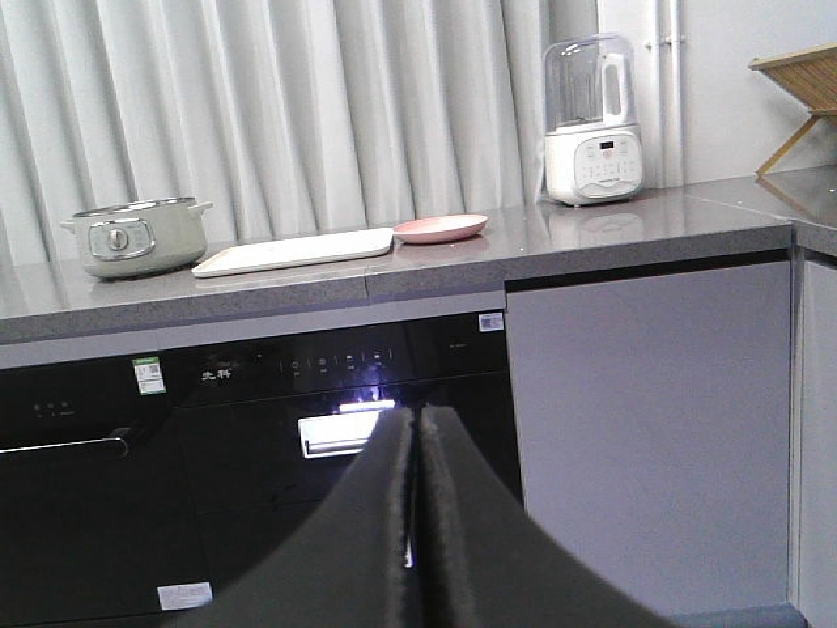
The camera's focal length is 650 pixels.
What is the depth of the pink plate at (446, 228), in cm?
130.0
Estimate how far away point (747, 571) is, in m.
1.224
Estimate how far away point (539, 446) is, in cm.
115.9
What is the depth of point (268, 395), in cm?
112.8
